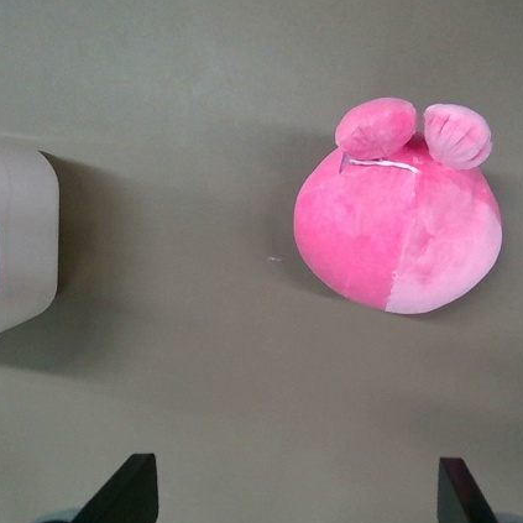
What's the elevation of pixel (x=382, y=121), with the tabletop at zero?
roughly 0.167 m
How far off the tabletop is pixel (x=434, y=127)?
roughly 0.153 m
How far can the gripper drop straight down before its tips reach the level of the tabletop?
roughly 0.371 m
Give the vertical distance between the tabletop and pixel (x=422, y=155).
roughly 0.129 m
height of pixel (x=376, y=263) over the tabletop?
roughly 0.125 m
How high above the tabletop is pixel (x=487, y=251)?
roughly 0.094 m
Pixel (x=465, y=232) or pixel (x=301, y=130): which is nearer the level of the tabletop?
pixel (x=301, y=130)
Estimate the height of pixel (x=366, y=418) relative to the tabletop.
roughly 0.000 m
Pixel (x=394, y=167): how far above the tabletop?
roughly 0.131 m
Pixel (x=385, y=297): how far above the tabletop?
roughly 0.108 m
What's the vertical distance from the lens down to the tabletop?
roughly 0.519 m
